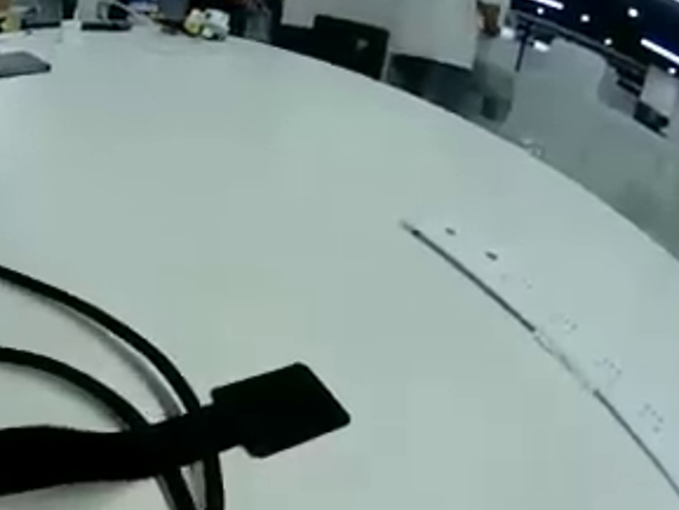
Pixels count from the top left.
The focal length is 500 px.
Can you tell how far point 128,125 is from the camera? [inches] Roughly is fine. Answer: 17 in
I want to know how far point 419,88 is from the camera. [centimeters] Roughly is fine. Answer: 258 cm
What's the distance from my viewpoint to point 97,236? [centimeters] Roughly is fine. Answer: 24 cm
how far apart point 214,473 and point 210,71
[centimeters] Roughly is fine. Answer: 74 cm
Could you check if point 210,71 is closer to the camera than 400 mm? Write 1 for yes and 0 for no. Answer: 0
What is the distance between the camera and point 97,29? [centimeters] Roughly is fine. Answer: 128 cm
